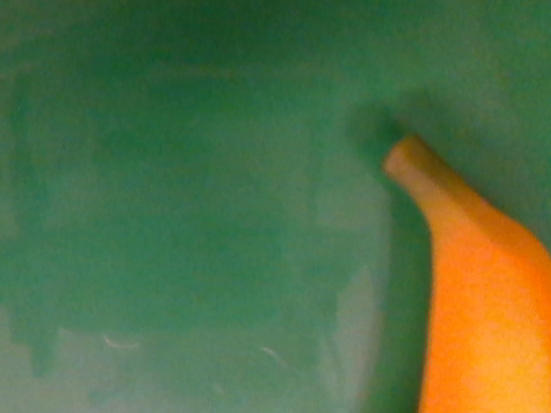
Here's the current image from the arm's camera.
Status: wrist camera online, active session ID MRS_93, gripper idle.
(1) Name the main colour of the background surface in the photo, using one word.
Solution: Green
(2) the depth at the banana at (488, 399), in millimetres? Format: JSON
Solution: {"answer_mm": 206}
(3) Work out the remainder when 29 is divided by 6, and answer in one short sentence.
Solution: The remainder is 5.
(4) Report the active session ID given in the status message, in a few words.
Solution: Session ID MRS_93
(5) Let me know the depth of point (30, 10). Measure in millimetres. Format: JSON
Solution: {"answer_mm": 215}
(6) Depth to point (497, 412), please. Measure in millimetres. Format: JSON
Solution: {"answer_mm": 205}
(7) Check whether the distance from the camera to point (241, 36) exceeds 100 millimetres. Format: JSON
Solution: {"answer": true}
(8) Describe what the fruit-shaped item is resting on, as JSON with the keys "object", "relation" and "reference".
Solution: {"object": "banana", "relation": "on", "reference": "green surface"}
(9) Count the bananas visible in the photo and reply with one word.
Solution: One
